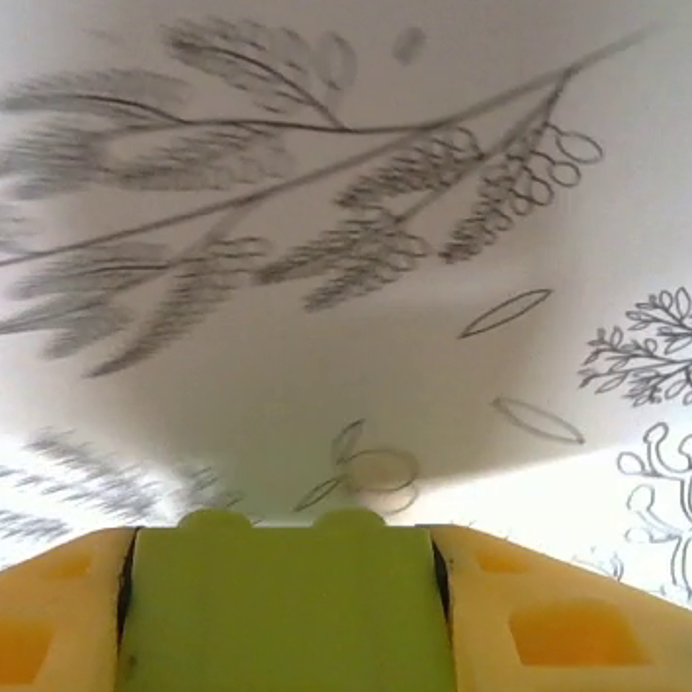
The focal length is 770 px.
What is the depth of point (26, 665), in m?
0.07
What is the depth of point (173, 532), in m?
0.09
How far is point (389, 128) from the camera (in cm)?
7.3
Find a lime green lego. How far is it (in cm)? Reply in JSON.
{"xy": [268, 638], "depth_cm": 7.6}
